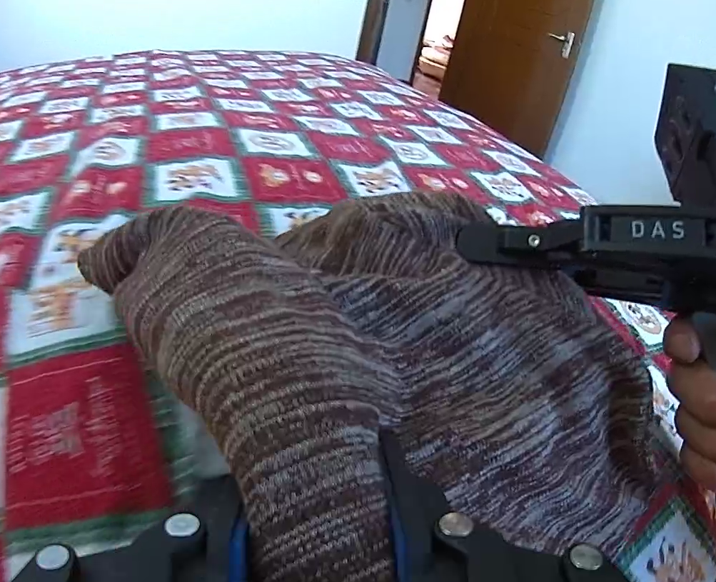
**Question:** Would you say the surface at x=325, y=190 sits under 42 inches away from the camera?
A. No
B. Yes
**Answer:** B

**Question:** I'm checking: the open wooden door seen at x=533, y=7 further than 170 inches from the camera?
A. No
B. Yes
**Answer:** A

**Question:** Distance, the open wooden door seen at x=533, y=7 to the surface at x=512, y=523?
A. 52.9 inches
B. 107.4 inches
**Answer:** B

